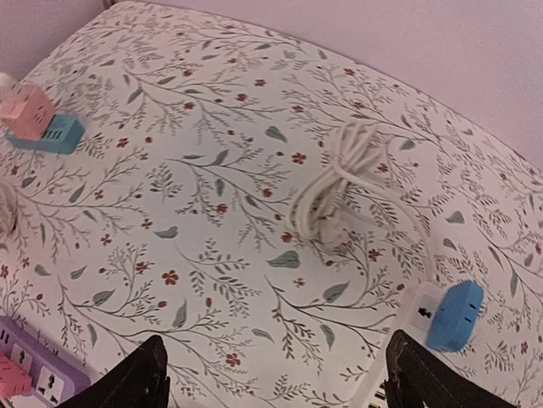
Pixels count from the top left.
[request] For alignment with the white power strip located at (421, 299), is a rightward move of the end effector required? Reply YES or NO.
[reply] YES.
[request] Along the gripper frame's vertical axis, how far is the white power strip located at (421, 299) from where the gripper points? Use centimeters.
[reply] down: 10.5
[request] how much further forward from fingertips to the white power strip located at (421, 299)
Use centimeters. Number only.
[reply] 12.4
